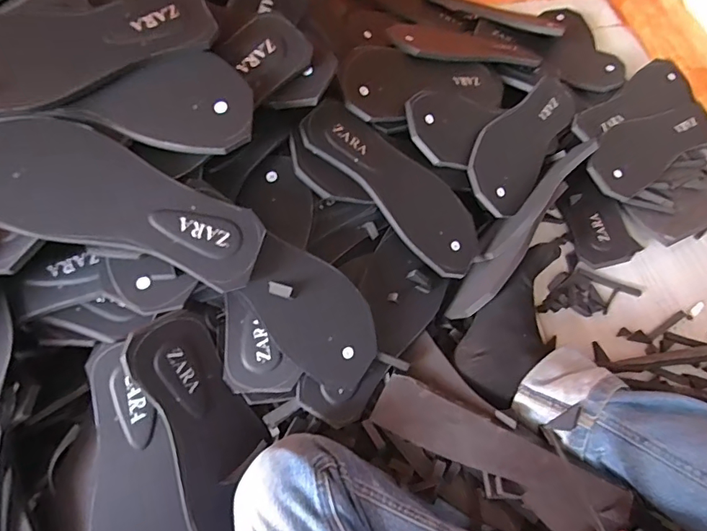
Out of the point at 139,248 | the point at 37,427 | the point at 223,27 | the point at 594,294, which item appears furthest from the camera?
the point at 594,294

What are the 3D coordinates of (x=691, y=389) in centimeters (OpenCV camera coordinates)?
(40.6, 14.9, 52.0)

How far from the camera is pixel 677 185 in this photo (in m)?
0.638

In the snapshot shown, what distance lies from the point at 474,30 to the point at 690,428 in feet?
2.140

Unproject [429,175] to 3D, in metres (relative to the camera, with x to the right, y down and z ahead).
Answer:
(0.094, -0.110, 0.552)

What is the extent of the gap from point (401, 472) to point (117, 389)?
28.8 cm

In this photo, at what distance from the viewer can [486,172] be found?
579 millimetres

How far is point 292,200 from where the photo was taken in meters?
0.508

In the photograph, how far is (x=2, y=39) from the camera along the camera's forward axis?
41.9 cm

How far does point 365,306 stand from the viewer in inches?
19.19

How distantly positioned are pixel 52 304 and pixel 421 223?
1.250 feet

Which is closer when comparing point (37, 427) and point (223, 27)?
point (37, 427)

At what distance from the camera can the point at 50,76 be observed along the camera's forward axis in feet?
1.363

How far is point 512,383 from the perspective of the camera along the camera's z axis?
18.59 inches

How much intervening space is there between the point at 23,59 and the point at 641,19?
3.141ft

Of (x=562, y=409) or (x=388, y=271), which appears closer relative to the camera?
(x=562, y=409)

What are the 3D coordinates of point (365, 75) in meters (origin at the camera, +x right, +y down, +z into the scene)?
(0.016, -0.233, 0.555)

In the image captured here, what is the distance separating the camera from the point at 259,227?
17.45 inches

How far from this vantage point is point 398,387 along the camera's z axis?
484mm

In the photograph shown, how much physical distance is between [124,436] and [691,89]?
94.3 centimetres

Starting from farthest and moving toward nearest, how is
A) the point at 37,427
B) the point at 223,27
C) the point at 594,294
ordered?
the point at 594,294
the point at 223,27
the point at 37,427

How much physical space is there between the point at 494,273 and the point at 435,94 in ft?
0.806

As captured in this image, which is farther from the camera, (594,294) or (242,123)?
(594,294)
